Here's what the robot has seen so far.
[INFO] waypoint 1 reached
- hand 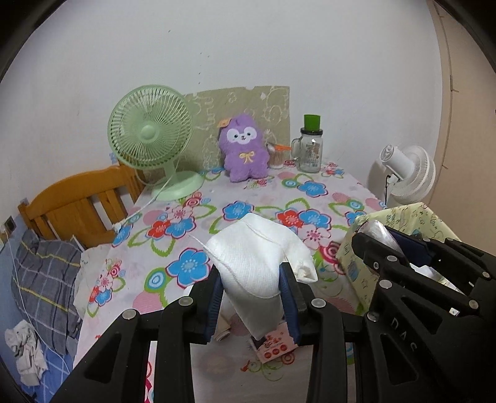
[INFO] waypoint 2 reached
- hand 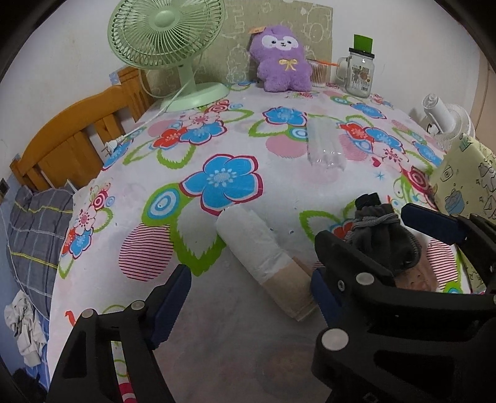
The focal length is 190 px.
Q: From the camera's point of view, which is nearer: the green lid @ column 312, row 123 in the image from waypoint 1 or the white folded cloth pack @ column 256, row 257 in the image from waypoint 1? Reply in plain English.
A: Closer: the white folded cloth pack
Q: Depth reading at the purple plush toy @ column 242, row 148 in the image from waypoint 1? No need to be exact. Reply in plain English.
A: The purple plush toy @ column 242, row 148 in the image from waypoint 1 sits about 534 millimetres away.
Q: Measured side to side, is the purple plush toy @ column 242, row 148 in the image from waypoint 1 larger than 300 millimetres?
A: nope
